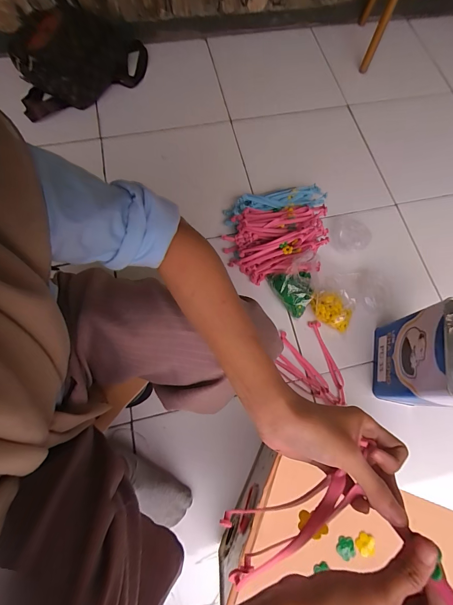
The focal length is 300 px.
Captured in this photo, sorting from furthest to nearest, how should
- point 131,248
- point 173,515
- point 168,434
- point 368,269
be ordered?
1. point 368,269
2. point 168,434
3. point 173,515
4. point 131,248

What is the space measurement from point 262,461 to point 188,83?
1.108 metres

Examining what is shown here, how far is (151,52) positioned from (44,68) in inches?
13.28

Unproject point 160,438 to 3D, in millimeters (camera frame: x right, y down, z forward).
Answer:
(-139, 286, 651)

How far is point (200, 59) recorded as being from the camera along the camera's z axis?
926 mm

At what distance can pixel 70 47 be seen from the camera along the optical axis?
2.546 ft

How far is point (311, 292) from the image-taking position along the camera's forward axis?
0.685 m

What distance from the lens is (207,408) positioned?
1.180 feet

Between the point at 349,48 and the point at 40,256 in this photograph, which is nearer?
the point at 40,256

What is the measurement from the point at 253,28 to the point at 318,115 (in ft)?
1.283

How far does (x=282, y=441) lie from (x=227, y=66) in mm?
1180

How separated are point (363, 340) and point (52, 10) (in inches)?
49.89

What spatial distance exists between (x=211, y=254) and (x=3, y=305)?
17.3 cm

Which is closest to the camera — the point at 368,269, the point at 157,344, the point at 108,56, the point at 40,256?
the point at 40,256

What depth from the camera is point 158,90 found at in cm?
98.3

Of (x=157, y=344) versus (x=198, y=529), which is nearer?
(x=157, y=344)

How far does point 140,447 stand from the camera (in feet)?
2.042

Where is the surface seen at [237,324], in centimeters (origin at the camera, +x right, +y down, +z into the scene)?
(1.0, 1.9, 27.1)

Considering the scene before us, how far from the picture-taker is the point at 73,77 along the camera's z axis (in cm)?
78.4

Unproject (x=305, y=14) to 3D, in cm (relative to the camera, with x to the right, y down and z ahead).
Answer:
(27.3, -99.8, 97.9)

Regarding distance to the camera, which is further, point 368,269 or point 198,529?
point 368,269

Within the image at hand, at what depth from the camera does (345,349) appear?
0.908 m

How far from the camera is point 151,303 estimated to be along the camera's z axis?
36.3 cm
